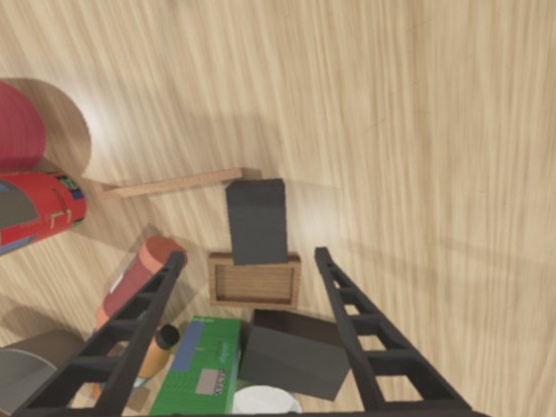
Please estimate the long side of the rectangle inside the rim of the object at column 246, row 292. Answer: 100 mm
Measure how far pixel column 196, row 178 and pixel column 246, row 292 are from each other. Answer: 162 mm
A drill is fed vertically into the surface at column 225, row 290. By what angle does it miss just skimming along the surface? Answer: 90 deg
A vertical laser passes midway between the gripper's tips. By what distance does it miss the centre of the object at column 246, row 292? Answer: 94 mm
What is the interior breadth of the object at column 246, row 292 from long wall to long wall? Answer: 54 mm
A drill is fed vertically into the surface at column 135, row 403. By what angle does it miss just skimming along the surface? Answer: 0 deg
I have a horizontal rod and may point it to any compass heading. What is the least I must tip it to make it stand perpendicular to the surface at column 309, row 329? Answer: 0 deg
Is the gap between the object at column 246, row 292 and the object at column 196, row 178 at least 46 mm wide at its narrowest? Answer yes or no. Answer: yes
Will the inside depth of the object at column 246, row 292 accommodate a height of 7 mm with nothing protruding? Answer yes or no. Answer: yes
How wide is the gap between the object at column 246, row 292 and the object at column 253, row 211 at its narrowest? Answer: 11 mm
